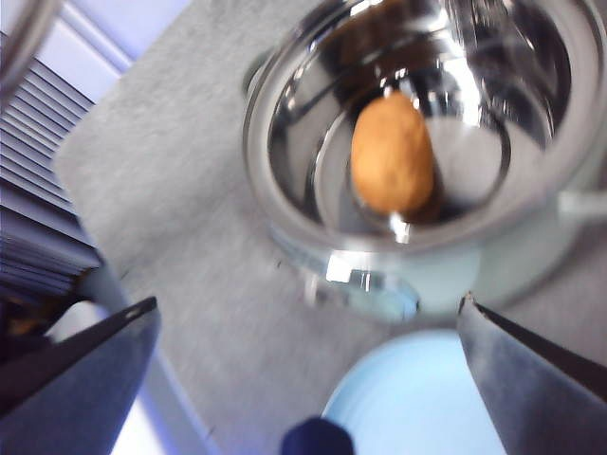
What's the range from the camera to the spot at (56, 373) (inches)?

The camera is 3.3 inches from the spot at (56, 373).

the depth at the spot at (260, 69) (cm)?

Somewhere near 35.0 centimetres.

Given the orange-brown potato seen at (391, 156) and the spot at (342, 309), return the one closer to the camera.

Closer: the orange-brown potato seen at (391, 156)

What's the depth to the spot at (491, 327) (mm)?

I'd say 109 millimetres.

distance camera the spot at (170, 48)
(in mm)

Close to 673 millimetres.

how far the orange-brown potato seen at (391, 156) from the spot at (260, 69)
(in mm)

135 millimetres or so.

